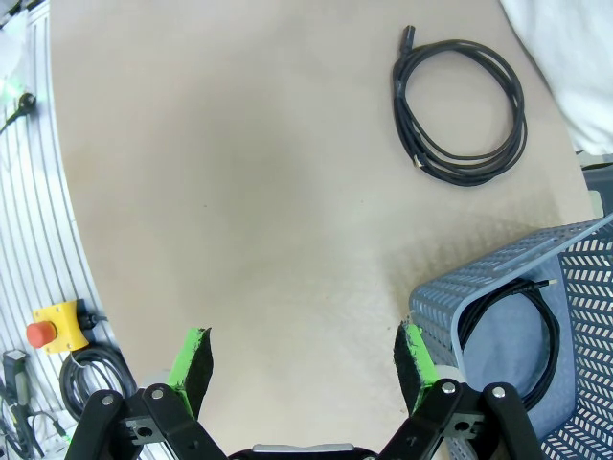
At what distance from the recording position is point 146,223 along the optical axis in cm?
33.0

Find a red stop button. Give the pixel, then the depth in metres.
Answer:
(43,330), 0.380 metres

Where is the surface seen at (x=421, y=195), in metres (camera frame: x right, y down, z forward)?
(0.117, -0.042, 0.337)

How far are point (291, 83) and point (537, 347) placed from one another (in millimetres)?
412

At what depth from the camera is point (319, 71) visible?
1.100 ft

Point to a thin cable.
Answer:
(513, 335)

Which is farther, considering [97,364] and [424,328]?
[97,364]

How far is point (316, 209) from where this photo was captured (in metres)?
0.335

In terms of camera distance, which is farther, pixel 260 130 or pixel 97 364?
pixel 97 364

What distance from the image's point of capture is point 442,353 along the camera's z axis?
24.1cm

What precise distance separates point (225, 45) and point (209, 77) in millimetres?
42

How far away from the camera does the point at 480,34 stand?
0.340m

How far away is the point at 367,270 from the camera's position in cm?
33.6

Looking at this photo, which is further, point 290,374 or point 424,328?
point 290,374

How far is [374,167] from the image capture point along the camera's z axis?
336 mm

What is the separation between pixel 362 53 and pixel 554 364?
0.424 metres

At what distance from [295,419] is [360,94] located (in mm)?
347

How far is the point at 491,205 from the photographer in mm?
339

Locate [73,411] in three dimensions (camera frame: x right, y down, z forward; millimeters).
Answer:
(-385, 288, 429)
